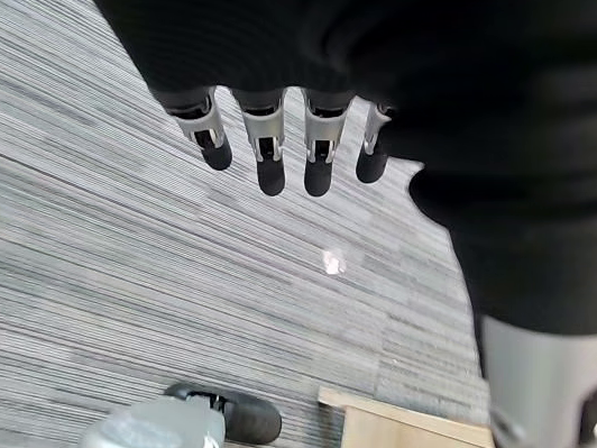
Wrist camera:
depth of the surface at (573, 376): 6.7 cm
depth of the surface at (591, 412): 7.0 cm
depth of the surface at (594, 330): 6.1 cm
depth of the surface at (19, 392): 41.9 cm
